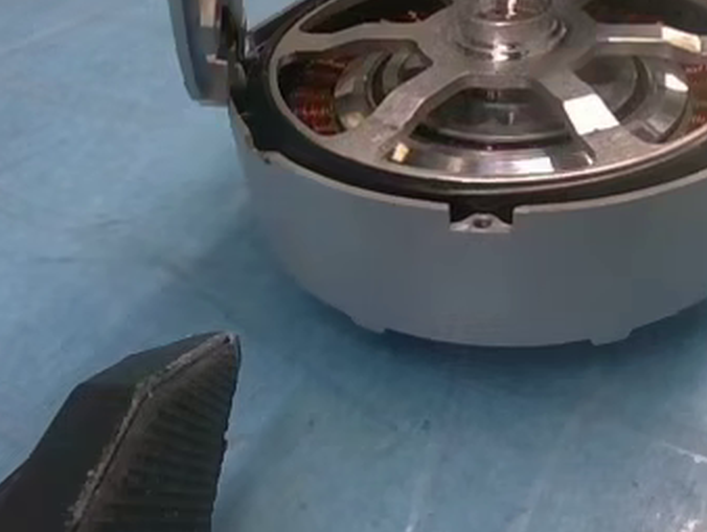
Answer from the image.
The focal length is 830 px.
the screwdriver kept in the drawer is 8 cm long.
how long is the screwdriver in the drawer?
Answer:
the screwdriver is 8 cm long.
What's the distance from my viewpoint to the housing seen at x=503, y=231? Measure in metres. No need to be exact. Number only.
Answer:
0.11
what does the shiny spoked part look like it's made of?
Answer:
bare metal
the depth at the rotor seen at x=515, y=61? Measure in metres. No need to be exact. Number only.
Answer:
0.13
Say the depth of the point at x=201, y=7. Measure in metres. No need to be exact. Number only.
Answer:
0.11
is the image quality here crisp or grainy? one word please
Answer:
grainy
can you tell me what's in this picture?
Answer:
a round grey motor-like part with a shiny spoked metal top and copper windings sits on a blue surface, with a dark ridged gripper finger at the lower left.
